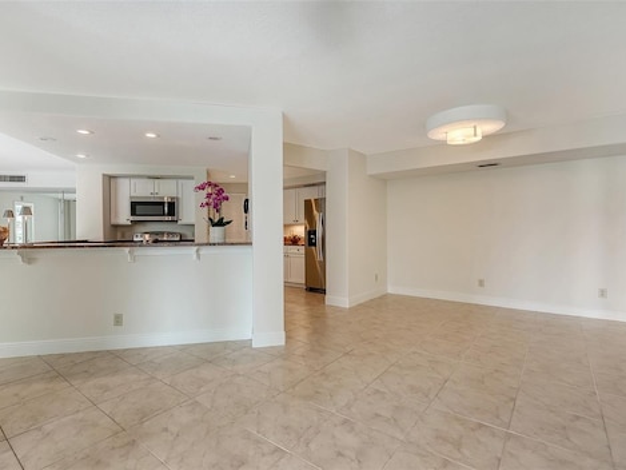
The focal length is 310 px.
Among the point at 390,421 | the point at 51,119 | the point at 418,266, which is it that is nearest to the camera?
the point at 390,421

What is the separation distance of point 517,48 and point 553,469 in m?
2.57

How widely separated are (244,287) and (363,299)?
243 cm

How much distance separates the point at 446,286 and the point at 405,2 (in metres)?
4.62

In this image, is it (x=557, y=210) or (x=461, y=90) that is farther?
(x=557, y=210)

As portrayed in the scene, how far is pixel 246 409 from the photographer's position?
203cm

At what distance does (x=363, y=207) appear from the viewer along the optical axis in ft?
17.2

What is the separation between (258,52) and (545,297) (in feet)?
16.5

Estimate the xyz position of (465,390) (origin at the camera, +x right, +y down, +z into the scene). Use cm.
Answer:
(112, 116, 234)

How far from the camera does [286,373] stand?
101 inches

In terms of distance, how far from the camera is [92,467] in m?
1.49

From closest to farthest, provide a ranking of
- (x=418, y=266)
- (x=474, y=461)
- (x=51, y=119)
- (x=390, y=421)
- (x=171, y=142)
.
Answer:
(x=474, y=461), (x=390, y=421), (x=51, y=119), (x=171, y=142), (x=418, y=266)

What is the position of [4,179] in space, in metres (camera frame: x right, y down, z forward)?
(-6.23, -1.11, 5.84)

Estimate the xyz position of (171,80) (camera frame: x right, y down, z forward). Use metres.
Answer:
(-1.21, -1.30, 2.52)

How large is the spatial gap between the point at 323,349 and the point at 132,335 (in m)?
1.99

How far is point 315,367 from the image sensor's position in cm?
268

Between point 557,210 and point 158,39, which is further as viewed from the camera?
point 557,210

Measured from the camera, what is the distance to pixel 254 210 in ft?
10.2

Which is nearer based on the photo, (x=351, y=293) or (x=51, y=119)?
(x=51, y=119)

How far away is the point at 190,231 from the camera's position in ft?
19.3

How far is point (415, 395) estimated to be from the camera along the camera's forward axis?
7.37 feet

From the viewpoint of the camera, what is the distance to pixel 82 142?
350 cm

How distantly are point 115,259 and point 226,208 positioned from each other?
4.21m
